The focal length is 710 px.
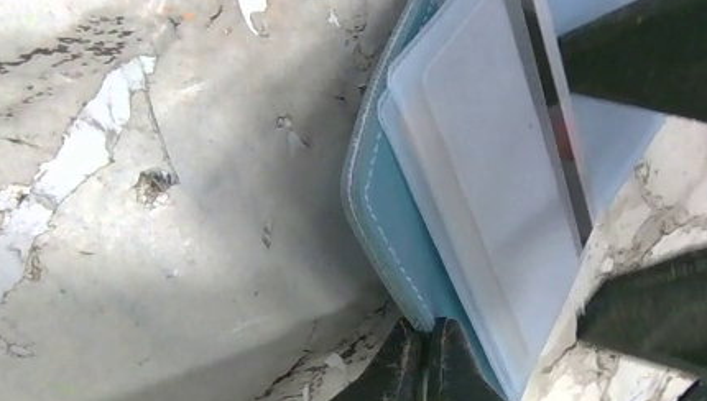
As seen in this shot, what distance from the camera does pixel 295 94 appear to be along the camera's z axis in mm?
143

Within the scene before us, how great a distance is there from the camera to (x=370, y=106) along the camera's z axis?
127 mm

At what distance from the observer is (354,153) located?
124mm

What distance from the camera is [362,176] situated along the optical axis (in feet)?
0.403

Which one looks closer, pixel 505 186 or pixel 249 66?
pixel 249 66

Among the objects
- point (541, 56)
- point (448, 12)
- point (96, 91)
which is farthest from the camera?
point (541, 56)

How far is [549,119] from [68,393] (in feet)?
0.385

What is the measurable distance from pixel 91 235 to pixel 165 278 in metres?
0.015

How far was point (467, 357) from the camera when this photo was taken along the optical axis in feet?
0.376

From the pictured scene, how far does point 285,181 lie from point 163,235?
2.6cm

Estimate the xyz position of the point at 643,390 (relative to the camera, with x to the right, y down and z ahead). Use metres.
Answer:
(0.116, 0.076, 0.268)

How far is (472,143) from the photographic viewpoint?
0.147 m

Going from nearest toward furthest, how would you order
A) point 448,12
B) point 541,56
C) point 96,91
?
point 96,91, point 448,12, point 541,56

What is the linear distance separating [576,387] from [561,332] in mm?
24

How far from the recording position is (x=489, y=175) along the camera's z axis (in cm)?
15.2

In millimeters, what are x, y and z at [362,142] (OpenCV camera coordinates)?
(2, -10, 124)

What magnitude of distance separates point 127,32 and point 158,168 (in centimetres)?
2.2

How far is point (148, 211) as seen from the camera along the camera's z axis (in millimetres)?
126

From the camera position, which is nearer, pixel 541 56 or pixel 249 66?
pixel 249 66

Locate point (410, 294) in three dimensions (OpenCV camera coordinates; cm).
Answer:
(1.1, 1.8, 13.2)

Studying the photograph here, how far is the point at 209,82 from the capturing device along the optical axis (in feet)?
0.429

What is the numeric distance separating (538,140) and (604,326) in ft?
0.191

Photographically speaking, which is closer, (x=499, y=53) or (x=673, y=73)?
(x=499, y=53)
